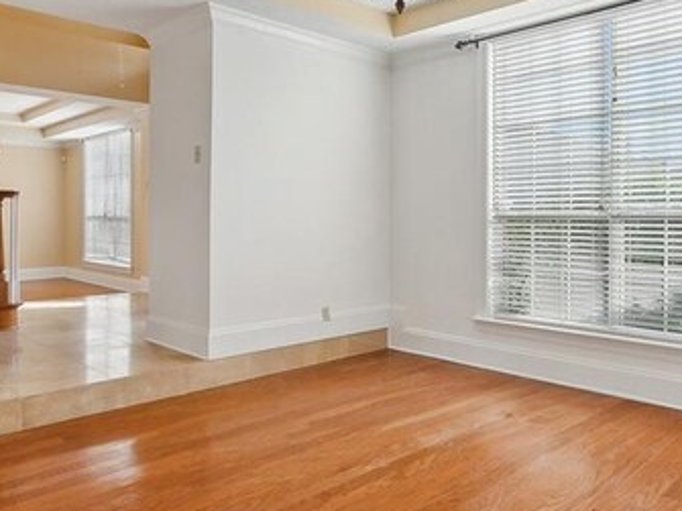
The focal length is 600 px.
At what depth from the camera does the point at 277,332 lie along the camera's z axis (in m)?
4.81

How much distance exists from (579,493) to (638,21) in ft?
9.86

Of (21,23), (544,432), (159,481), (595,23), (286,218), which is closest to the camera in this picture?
(159,481)

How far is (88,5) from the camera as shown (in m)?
4.20

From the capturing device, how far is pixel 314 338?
504 centimetres

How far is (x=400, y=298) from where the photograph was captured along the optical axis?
553cm

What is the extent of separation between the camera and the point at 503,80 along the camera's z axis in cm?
465

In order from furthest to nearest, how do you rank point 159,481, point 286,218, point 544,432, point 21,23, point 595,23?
1. point 21,23
2. point 286,218
3. point 595,23
4. point 544,432
5. point 159,481

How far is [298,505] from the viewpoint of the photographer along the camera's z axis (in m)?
2.59

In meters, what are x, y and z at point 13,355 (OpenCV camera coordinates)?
(-2.34, 0.70, 4.58)

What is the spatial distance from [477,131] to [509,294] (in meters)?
1.34

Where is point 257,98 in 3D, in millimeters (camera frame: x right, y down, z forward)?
(-620, -1203, 4607)

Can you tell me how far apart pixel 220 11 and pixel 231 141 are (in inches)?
36.2

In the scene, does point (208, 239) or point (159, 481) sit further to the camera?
point (208, 239)

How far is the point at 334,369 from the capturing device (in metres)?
4.86

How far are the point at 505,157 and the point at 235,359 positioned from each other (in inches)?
102

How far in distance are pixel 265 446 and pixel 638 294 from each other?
2579 mm

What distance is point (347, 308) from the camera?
17.4ft

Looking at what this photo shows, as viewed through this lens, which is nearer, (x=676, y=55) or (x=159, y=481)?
(x=159, y=481)

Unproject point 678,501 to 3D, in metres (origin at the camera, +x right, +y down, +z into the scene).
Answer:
(1.44, 1.04, 2.51)

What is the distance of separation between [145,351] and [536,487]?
308 centimetres

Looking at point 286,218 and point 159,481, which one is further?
point 286,218

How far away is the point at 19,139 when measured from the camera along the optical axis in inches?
427
